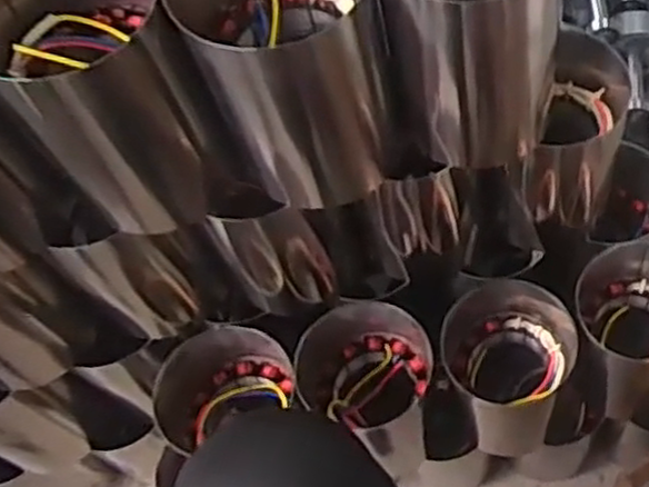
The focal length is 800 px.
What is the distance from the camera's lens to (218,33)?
576mm

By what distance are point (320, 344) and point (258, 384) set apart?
2.76 inches

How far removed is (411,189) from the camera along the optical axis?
674 mm

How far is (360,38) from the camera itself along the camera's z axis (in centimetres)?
52.5

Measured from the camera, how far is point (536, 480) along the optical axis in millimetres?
908

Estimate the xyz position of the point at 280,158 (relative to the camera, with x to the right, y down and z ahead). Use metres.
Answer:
(-0.026, -0.059, 0.600)

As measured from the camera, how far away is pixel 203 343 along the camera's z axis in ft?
2.52

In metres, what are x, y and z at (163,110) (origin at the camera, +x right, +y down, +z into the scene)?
(-0.097, -0.083, 0.567)

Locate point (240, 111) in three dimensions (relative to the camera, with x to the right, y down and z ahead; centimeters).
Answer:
(-4.9, -8.4, 55.9)

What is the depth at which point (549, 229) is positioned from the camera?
72.1 centimetres

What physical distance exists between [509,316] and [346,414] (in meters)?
0.19

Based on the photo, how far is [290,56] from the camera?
516mm

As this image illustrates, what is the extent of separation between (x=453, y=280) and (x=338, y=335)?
134 millimetres

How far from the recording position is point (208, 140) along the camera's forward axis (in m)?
0.60

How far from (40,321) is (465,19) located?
429 mm

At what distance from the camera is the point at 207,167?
2.038ft

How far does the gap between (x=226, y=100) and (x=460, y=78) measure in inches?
6.14
